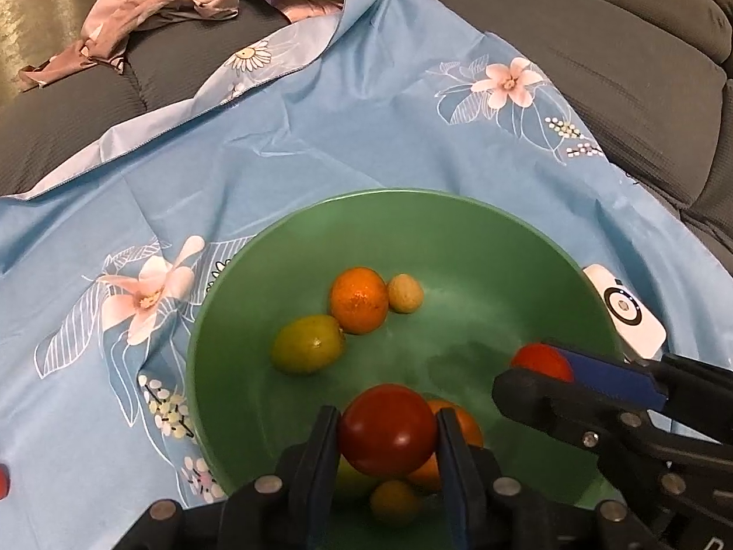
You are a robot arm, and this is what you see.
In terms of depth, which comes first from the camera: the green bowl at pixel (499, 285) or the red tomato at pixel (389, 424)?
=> the red tomato
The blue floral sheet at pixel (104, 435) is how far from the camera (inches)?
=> roughly 7.1 inches
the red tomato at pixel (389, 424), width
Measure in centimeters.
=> roughly 3.1 centimeters
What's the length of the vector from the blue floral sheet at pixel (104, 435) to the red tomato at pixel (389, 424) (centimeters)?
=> roughly 22.1 centimeters
